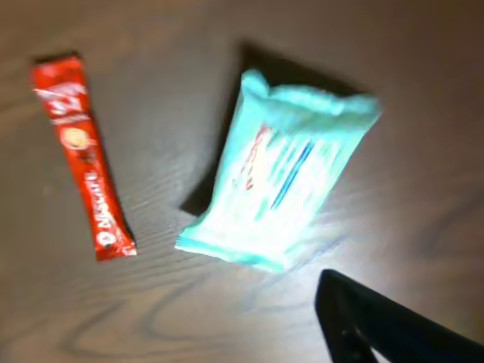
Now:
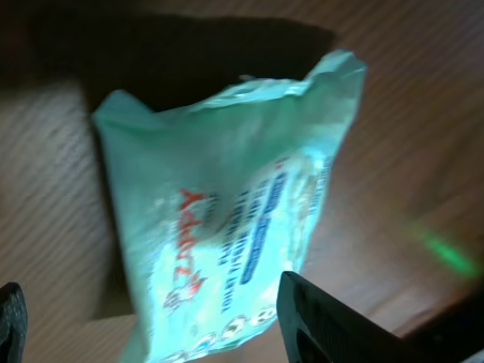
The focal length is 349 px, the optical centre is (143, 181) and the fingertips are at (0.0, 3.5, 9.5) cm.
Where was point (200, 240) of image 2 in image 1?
[261, 156]
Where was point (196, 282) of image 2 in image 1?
[249, 184]
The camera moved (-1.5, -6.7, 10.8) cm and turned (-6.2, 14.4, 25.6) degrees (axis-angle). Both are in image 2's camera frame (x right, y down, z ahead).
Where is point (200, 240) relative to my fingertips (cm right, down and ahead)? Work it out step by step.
Match in image 1: (261, 156)
Lens distortion: small
Without the rotation = (261, 156) rotated by (6.2, -14.4, -25.6) degrees = (143, 92)
Parallax in y = 92 − 240 = -148 px
Pixels from centre = 92 − 181 = -89 px
Depth = (focal length × move down − pixels from centre × move ahead) ÷ parallax = (349 × (-6.7) − (-89) × 10.8) ÷ (-148) = (-2338.3 − (-961.2)) ÷ (-148) = -1377.1 ÷ (-148) = 9.3 cm
Right of the camera = (x − centre x) × depth ÷ focal length = (200 − 143) × 9.3 ÷ 349 = 1.5 cm
Down from the camera = (y − centre y) × depth ÷ focal length = (240 − 181) × 9.3 ÷ 349 = 1.6 cm
From the fingertips = (right, down, depth) − fingertips = (1.5, 1.6, 9.3) − (0.0, 3.5, 9.5) = (1.5, -1.9, -0.2) cm
Between the fingers? maybe
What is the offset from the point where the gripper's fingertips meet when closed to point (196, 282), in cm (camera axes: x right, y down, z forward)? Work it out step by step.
Match in image 1: (249, 184)
Lens distortion: small
Without the rotation = (249, 184) rotated by (6.2, -14.4, -25.6) degrees = (145, 122)
Parallax in y = 122 − 282 = -160 px
Pixels from centre = 122 − 181 = -59 px
Depth = (focal length × move down − pixels from centre × move ahead) ÷ parallax = (349 × (-6.7) − (-59) × 10.8) ÷ (-160) = (-2338.3 − (-637.2)) ÷ (-160) = -1701.1 ÷ (-160) = 10.6 cm
Right of the camera = (x − centre x) × depth ÷ focal length = (196 − 143) × 10.6 ÷ 349 = 1.6 cm
Down from the camera = (y − centre y) × depth ÷ focal length = (282 − 181) × 10.6 ÷ 349 = 3.1 cm
From the fingertips = (right, down, depth) − fingertips = (1.6, 3.1, 10.6) − (0.0, 3.5, 9.5) = (1.6, -0.4, 1.1) cm
Between the fingers? maybe
